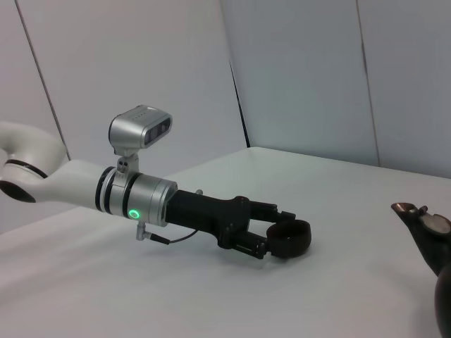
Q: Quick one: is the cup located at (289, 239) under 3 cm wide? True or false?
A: false
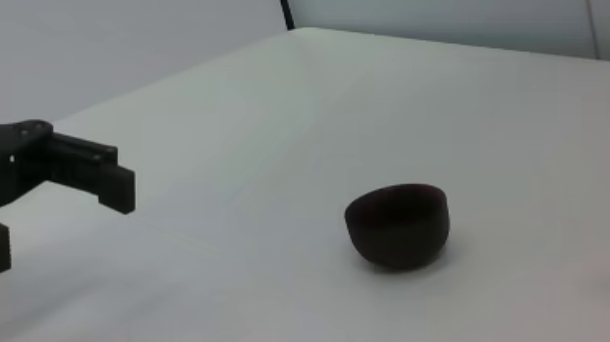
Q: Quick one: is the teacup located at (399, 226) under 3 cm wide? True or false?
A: false
